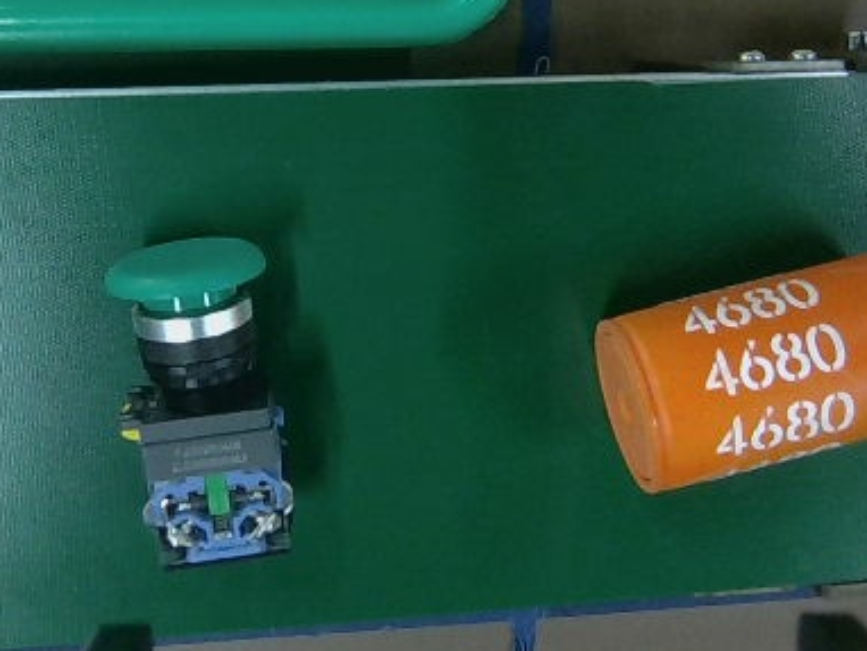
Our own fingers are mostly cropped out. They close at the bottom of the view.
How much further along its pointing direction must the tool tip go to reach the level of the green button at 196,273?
~10.0 cm.
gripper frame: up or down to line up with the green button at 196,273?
Up.
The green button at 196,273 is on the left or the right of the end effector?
Left.
